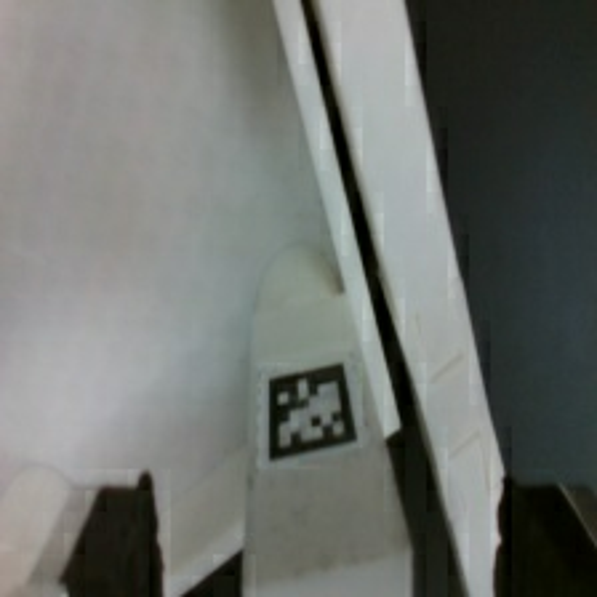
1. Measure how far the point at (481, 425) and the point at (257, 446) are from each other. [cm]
8.6 centimeters.
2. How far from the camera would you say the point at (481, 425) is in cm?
14.6 centimeters.
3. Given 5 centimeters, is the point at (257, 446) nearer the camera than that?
No.
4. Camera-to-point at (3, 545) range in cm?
14.7 centimeters.
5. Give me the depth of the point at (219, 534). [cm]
15.0 centimeters.
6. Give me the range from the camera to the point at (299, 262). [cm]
14.7 centimeters.
